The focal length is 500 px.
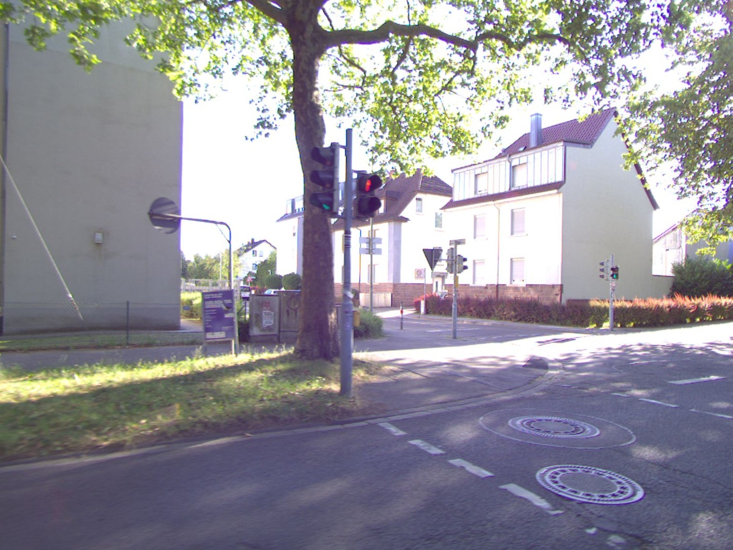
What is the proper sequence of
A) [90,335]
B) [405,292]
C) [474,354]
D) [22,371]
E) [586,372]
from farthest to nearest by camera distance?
[405,292] > [90,335] > [474,354] > [586,372] > [22,371]

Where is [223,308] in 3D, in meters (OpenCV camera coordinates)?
(-2.62, 0.59, 9.14)

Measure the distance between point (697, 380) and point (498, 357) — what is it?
3886 millimetres

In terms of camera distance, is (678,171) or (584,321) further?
(584,321)

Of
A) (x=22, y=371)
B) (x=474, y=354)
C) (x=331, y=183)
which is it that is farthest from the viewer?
(x=474, y=354)

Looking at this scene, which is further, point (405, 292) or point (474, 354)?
point (405, 292)

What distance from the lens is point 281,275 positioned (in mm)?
55105

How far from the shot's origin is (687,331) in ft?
65.5

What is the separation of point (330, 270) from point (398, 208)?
34678 millimetres

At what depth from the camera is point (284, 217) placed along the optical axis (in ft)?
212

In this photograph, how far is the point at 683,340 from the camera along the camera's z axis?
51.9 feet

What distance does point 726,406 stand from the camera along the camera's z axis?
6665 millimetres

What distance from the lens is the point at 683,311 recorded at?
81.2ft

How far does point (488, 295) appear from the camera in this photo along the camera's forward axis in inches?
1143

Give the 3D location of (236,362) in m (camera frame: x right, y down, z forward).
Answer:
(-2.01, 1.29, 7.72)

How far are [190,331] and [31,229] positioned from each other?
17.6 ft

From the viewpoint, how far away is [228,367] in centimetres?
739

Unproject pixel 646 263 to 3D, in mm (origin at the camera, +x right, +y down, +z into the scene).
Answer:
(19266, -783, 34216)

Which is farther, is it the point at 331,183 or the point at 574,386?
the point at 574,386

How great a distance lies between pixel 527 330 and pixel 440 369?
11904 mm

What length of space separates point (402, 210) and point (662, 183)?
20.8m

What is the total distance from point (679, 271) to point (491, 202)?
15719mm

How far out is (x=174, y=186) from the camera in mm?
16736
